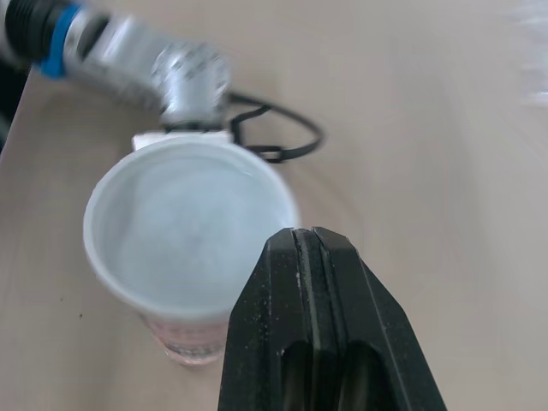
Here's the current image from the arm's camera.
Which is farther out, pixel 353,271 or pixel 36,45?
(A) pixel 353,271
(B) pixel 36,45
B
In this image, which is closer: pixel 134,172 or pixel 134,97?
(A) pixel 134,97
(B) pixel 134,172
B
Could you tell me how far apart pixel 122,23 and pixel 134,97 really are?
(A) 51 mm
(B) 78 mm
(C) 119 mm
A
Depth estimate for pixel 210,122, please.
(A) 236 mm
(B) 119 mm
A
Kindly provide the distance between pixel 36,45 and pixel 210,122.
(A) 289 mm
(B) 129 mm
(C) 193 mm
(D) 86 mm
B
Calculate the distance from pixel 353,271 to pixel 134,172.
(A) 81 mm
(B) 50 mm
A
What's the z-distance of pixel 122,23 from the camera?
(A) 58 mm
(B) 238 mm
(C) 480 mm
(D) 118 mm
B
